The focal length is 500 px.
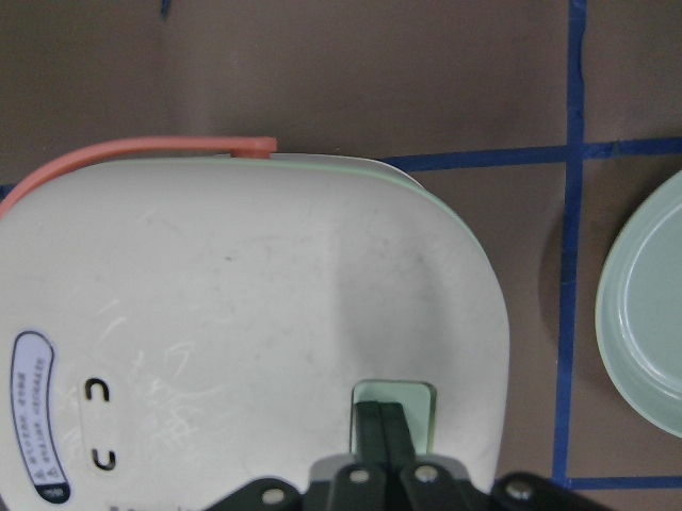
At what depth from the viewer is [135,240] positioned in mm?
149

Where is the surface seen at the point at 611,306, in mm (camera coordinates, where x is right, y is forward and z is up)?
(169, 312, -32)

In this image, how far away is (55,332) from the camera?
0.16 m

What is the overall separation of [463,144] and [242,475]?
0.23 meters

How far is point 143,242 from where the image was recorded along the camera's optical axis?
149mm

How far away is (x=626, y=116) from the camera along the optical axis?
0.990 feet

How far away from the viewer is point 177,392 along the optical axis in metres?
0.16

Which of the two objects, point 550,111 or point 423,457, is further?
point 550,111

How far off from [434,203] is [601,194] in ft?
0.69

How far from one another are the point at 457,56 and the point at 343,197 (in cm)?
19.8

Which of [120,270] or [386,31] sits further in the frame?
[386,31]

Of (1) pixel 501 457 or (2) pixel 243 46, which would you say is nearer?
(2) pixel 243 46

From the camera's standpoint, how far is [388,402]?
6.04 inches

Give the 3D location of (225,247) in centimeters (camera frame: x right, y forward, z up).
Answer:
(-3.5, 14.7, 0.2)

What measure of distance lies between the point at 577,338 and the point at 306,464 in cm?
24.7

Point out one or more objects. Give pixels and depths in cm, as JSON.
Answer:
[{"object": "button", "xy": [417, 399], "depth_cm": 15.3}]

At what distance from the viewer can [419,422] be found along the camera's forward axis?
15.5cm

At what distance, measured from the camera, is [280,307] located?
0.486ft
